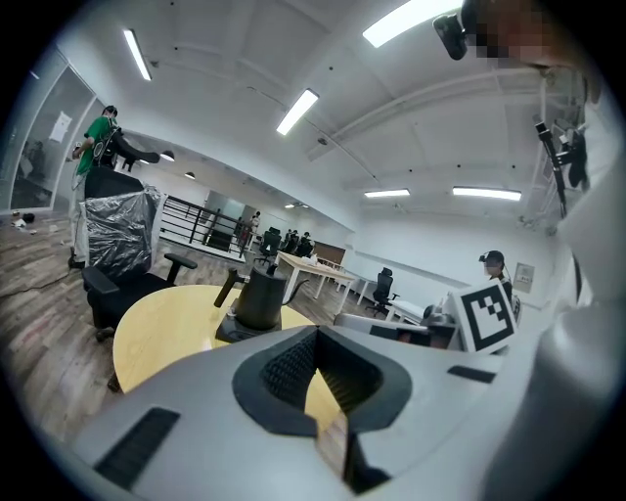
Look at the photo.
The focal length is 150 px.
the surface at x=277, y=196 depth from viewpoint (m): 5.5
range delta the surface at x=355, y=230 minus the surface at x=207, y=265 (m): 3.1
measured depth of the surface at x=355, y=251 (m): 5.6
